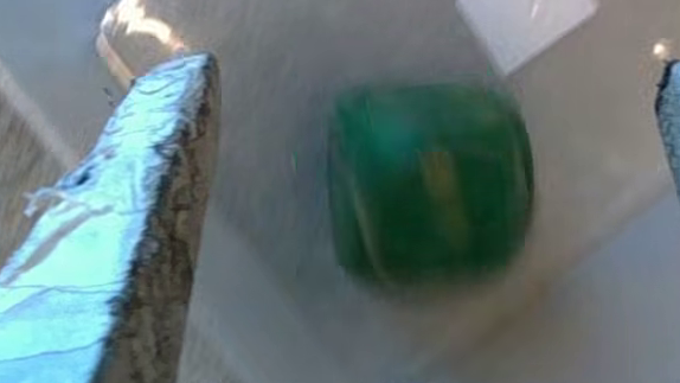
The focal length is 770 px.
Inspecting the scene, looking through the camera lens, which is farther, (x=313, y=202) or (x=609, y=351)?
(x=313, y=202)

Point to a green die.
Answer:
[431,182]

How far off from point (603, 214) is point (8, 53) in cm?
19.1

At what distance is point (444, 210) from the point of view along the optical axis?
200 mm

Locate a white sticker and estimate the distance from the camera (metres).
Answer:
[527, 1], 0.246 metres

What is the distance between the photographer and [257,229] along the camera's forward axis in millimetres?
238

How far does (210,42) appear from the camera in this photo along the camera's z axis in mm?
230

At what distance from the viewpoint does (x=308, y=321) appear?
0.244 meters

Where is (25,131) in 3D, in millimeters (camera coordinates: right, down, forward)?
(-92, -18, 227)

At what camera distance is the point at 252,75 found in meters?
0.234

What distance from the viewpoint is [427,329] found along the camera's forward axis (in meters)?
0.249

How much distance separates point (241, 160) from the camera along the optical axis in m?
0.235

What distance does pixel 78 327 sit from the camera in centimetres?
7.8

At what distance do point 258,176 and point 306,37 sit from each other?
0.045 m

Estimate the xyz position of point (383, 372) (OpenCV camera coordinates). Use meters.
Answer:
(0.014, 0.057, 0.249)

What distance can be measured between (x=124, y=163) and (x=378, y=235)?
11.3 centimetres

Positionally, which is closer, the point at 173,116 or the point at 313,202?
the point at 173,116

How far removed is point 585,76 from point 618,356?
3.68 inches
